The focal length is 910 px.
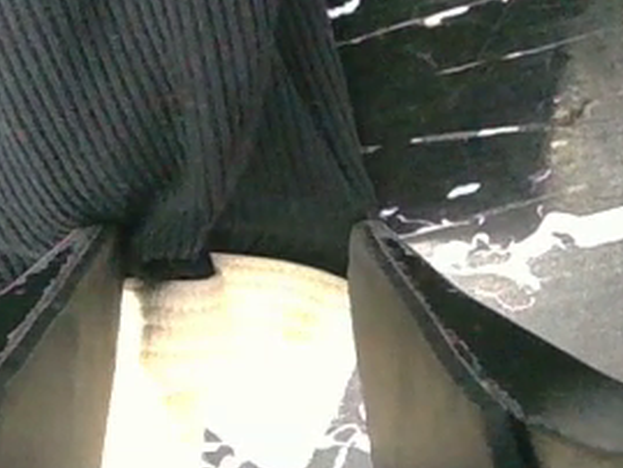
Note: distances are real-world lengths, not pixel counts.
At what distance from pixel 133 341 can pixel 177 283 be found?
0.013 metres

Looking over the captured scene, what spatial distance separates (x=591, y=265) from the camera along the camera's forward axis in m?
0.154

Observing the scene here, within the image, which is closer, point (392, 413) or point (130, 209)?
point (392, 413)

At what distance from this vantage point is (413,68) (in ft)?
0.454

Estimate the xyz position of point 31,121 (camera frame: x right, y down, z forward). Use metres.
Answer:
(-0.040, -0.016, 0.126)

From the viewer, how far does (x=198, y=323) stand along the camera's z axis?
0.148 metres

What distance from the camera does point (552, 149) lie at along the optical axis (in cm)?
14.3

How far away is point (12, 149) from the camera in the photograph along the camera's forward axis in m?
0.131

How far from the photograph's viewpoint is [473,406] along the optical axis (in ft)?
0.257

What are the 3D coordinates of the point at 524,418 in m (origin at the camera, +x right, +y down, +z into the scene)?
(0.016, 0.014, 0.073)

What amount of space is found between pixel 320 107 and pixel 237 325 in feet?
0.125

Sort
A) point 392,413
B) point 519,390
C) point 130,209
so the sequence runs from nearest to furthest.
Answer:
point 519,390 → point 392,413 → point 130,209

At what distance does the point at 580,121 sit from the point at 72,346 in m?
0.081

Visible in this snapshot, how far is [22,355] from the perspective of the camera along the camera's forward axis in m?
0.091

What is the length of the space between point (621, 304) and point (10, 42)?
10.6 cm

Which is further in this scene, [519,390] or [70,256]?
[70,256]

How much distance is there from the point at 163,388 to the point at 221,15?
65 millimetres

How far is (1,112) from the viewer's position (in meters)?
0.127

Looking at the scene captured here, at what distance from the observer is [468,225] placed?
15.3 centimetres

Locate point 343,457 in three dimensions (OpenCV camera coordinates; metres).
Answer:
(0.006, 0.043, 0.186)

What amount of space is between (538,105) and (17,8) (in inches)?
3.07

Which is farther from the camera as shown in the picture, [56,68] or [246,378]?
[246,378]

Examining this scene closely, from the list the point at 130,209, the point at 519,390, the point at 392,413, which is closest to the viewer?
the point at 519,390
